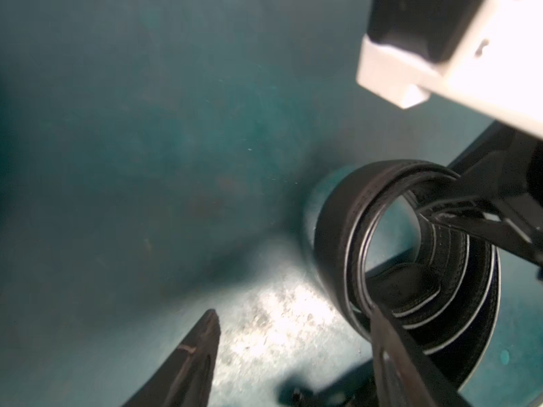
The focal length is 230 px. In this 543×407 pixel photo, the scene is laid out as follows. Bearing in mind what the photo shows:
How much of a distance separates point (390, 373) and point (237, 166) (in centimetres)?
12.9

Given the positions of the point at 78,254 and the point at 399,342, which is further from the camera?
the point at 78,254

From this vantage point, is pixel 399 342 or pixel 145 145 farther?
pixel 145 145

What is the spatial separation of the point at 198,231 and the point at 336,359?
5.06 inches

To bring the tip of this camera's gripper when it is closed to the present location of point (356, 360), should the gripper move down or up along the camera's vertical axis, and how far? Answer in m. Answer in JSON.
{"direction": "down", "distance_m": 0.059}

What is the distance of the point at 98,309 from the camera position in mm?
138

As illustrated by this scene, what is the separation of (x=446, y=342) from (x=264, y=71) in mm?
203

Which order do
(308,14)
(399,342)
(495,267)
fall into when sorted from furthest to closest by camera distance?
(308,14), (495,267), (399,342)

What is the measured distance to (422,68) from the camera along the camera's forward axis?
6.2 centimetres

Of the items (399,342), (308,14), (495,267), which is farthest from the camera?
(308,14)

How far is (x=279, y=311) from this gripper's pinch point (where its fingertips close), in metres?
0.064

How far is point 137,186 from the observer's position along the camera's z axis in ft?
0.475

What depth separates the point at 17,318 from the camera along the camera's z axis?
0.132 m

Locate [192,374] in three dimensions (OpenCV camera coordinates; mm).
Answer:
(-24, 50, 74)

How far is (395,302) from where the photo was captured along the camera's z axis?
0.151 metres

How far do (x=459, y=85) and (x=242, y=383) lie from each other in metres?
0.180

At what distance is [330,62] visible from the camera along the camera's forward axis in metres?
0.172

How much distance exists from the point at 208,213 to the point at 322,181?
8.3cm

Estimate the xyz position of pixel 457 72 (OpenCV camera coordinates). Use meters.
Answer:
(0.050, -0.033, 0.057)

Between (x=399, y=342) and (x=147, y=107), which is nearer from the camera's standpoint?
(x=399, y=342)

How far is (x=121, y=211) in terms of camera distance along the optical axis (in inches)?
5.62

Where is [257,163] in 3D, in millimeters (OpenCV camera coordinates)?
(-9, -26, 159)

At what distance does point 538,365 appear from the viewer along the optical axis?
0.649ft

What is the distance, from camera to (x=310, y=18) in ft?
0.560

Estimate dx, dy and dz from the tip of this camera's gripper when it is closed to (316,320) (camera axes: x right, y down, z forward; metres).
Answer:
(0.025, 0.029, 0.065)

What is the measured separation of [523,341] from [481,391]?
2.44 inches

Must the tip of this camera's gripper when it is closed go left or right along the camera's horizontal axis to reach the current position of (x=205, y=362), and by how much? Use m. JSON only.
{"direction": "left", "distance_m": 0.031}
